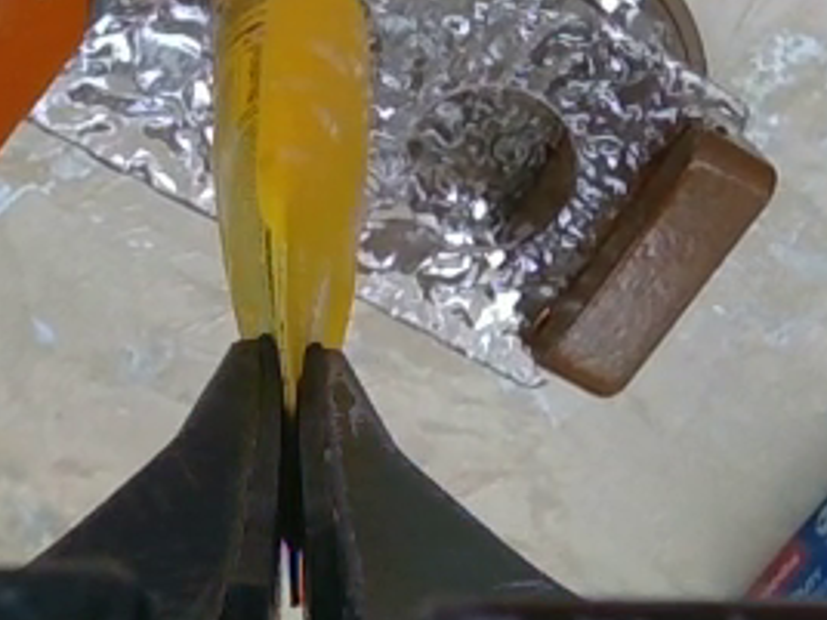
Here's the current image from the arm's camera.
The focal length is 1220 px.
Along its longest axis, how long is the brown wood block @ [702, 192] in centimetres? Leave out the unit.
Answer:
5.8
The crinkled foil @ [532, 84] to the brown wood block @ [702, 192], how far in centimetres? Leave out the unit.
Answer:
3.8
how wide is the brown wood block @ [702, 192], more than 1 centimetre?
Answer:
yes
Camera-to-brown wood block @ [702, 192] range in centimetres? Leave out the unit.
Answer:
23.3
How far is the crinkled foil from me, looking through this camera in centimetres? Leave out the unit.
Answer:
23.7
